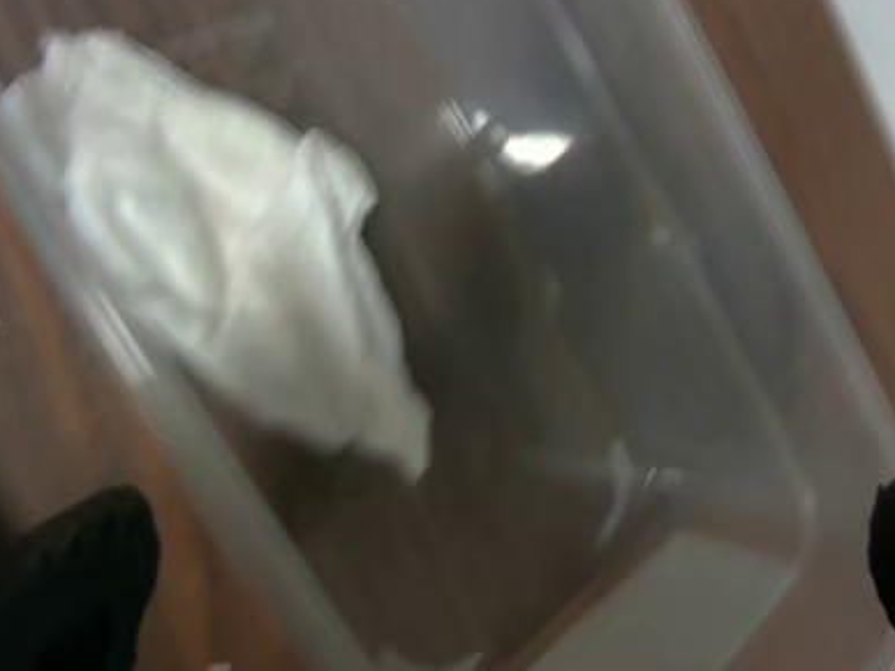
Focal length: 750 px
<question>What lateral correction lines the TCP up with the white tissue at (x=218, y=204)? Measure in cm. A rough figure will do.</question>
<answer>Should be 7 cm to the left.</answer>
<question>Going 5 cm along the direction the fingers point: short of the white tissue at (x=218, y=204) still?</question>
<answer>yes</answer>
